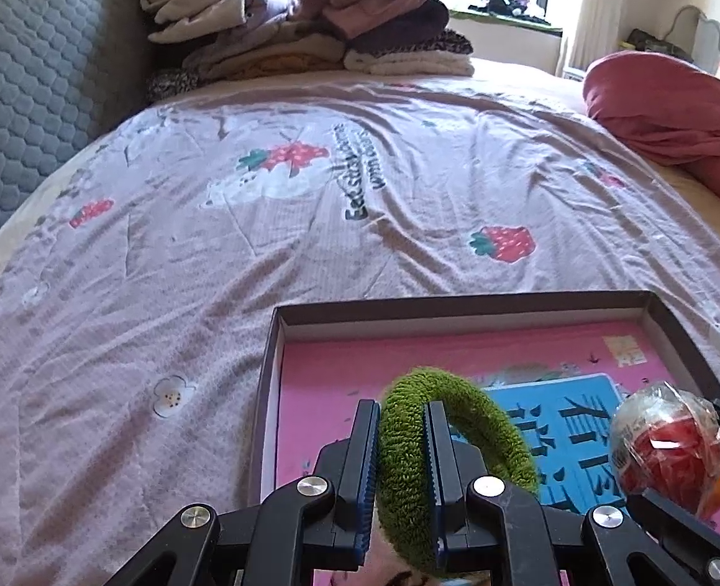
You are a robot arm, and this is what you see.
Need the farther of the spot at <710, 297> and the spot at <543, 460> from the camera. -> the spot at <710, 297>
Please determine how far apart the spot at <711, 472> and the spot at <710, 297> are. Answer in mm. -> 326 mm
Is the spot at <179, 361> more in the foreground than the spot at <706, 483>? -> no
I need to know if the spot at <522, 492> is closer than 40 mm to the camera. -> no
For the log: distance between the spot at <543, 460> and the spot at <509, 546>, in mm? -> 159 mm
